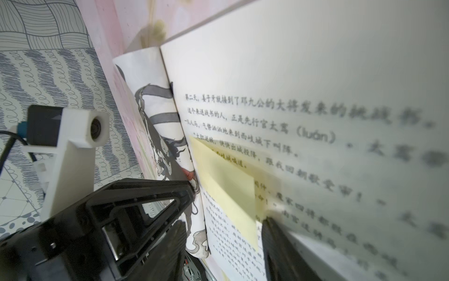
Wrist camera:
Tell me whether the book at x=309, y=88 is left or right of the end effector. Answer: right
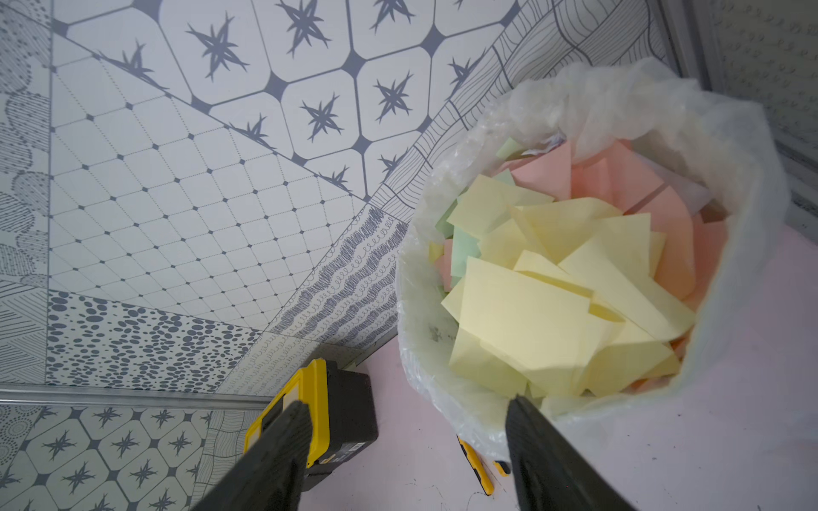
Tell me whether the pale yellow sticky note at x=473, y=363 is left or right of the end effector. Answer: right
